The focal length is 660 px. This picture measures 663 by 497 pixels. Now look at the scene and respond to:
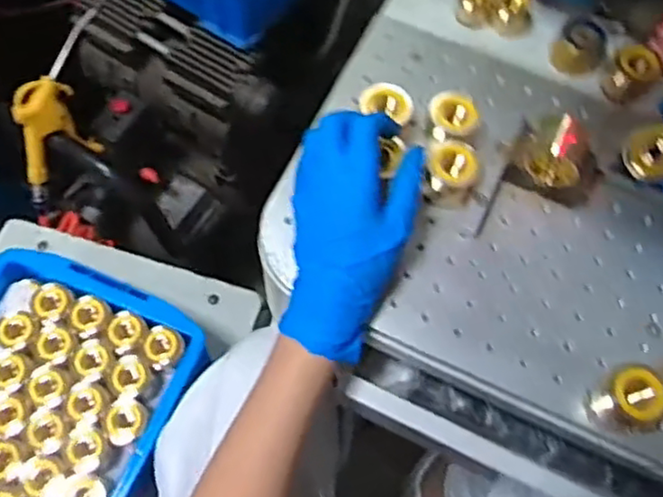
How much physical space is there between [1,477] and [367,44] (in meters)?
0.520

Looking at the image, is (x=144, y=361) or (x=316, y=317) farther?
(x=144, y=361)

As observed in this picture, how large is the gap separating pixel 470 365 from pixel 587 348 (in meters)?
0.087

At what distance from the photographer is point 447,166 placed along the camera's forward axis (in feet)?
1.637

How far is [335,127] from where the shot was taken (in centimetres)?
45.0

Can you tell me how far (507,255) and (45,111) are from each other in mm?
556

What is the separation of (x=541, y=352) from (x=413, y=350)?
0.093 metres

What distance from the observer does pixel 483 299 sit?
495mm

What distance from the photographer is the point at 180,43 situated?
2.842 feet

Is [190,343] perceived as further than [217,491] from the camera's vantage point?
Yes

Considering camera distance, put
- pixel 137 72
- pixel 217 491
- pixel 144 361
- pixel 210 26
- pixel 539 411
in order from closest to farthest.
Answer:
pixel 217 491, pixel 539 411, pixel 144 361, pixel 210 26, pixel 137 72

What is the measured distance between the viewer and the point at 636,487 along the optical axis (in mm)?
497

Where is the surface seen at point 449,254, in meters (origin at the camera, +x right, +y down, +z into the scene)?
(0.090, 0.004, 0.505)

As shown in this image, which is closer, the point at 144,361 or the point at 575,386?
the point at 575,386

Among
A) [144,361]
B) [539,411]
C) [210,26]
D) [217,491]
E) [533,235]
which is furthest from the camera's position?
[210,26]

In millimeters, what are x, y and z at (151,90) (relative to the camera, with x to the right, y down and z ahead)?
(-252, -222, 923)

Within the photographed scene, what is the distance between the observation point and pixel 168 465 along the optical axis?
61.8cm

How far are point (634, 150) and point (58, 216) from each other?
704 millimetres

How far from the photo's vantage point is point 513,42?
0.593 metres

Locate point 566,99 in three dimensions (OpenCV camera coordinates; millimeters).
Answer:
(199, -126, 564)

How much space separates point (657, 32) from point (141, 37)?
60.8 cm

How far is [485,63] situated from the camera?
57.4cm

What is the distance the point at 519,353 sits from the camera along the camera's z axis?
1.571 ft
